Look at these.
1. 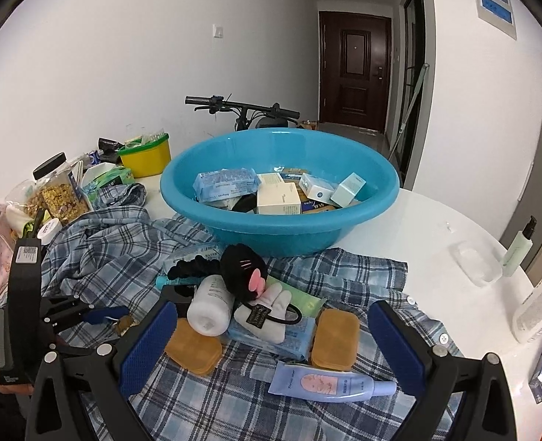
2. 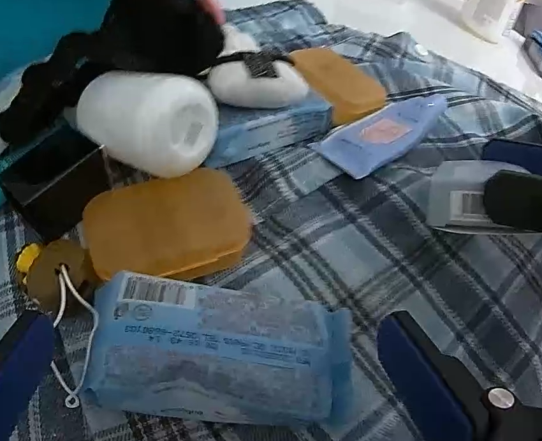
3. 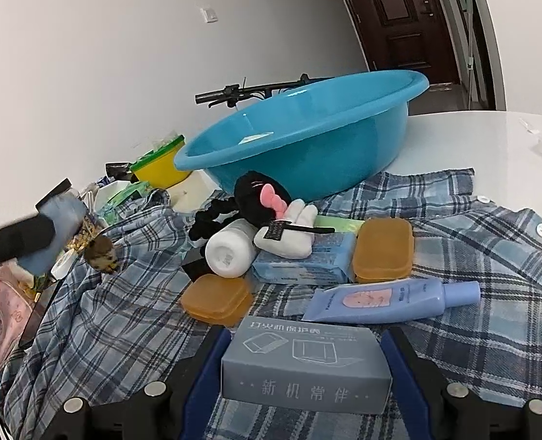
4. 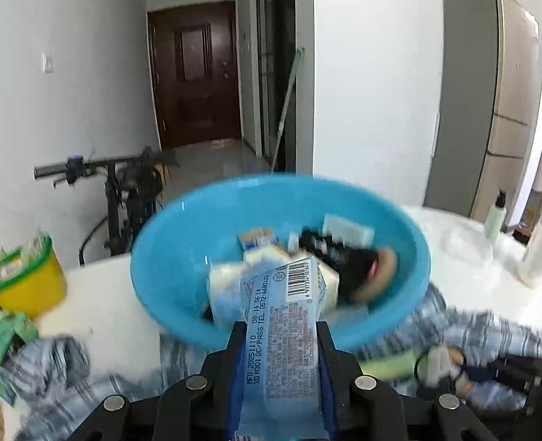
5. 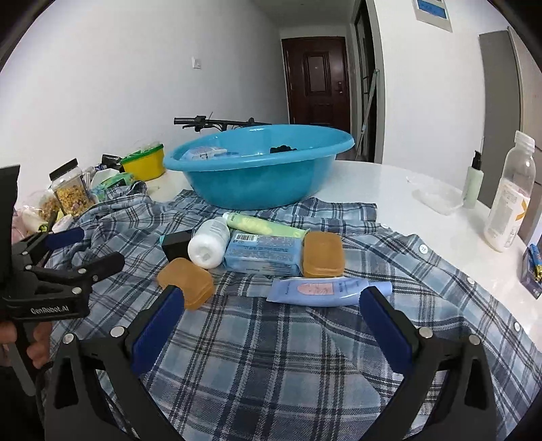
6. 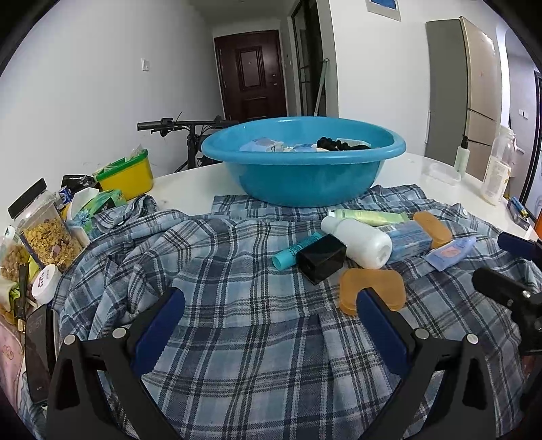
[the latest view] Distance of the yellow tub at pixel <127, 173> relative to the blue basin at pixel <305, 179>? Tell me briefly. Estimated: 390 millimetres.
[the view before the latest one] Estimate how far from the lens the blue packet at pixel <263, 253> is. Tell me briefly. Roughly 206 millimetres from the viewpoint.
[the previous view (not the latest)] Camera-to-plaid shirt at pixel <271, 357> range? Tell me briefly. 134 millimetres, roughly.
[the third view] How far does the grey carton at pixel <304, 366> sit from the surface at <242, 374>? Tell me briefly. Somewhere around 23 millimetres.
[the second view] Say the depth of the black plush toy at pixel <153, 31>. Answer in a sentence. I'd say 142 millimetres.
